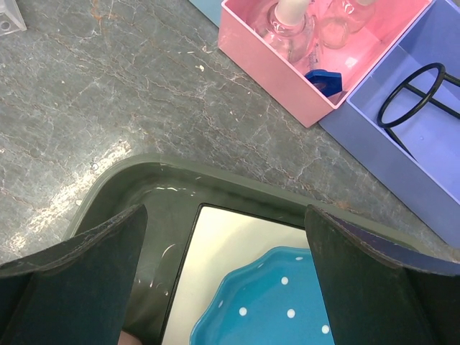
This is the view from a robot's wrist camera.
Is rightward gripper motion going to take it toward the pink bin at (275, 75)?
(A) Yes (B) No
-> (A) Yes
If the blue dotted plate at (267, 302) moves right, does it get farther from the gripper?
(A) Yes (B) No
-> (A) Yes
In the wrist camera image, which vertical direction is the pink bin at (275, 75) from the blue dotted plate at (267, 302)? Pick down or up.
(A) up (B) down
-> (A) up
Moving the gripper 300 millimeters ahead, are its fingertips left short of the pink bin at (275, 75)?
(A) Yes (B) No
-> (B) No
